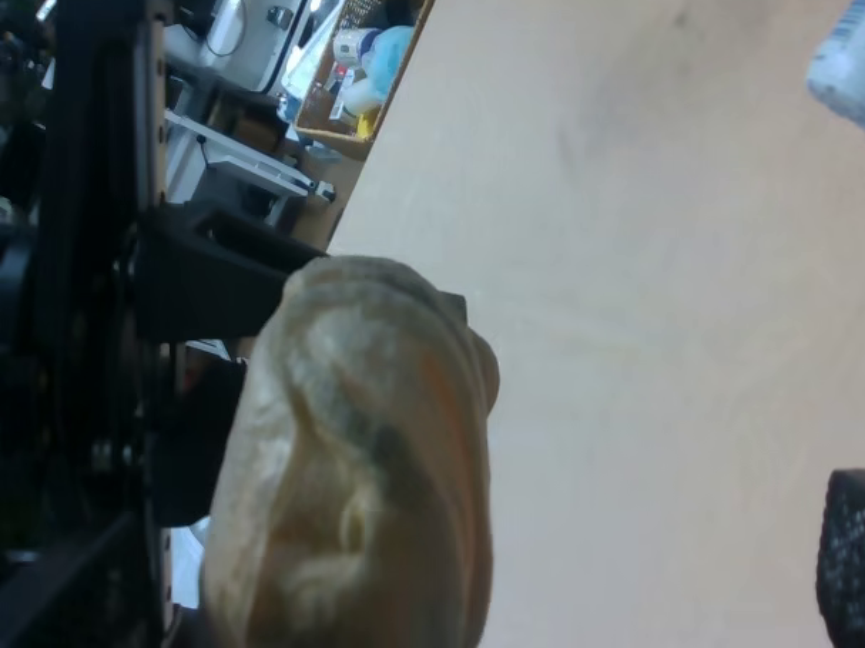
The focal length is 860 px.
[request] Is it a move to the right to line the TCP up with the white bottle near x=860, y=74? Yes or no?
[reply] Yes
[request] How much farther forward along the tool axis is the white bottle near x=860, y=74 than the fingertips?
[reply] 22.0 centimetres
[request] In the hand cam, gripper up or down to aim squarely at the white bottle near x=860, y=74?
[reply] Up
